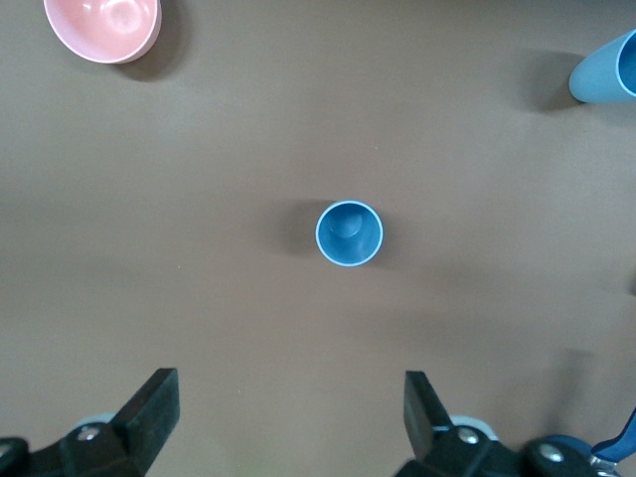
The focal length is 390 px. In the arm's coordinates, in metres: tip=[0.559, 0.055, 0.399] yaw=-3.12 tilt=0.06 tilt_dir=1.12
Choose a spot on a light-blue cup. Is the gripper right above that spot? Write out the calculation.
Light-blue cup: at (350, 233)
Where the gripper would land: (317, 234)
Gap right in the picture ≈ 0.047 m
Gap up in the picture ≈ 0.003 m
Picture right, in the arm's axes = (cos(yaw), sin(yaw)) = (cos(-3.12), sin(-3.12)) = (-1.000, -0.022)
Picture up, in the arm's axes = (-sin(yaw), cos(yaw)) = (0.022, -1.000)
Move = gap right · picture right + gap up · picture up = 0.047 · (-1.000, -0.022) + 0.003 · (0.022, -1.000) = (-0.047, -0.004) m
New position = tip + move = (0.559, 0.055) + (-0.047, -0.004) = (0.512, 0.051) m
Length of the move = √((-0.047)² + (-0.004)²) = 0.047 m
Lined up (within 0.02 m)? 0.047 ≥ 0.02, so no
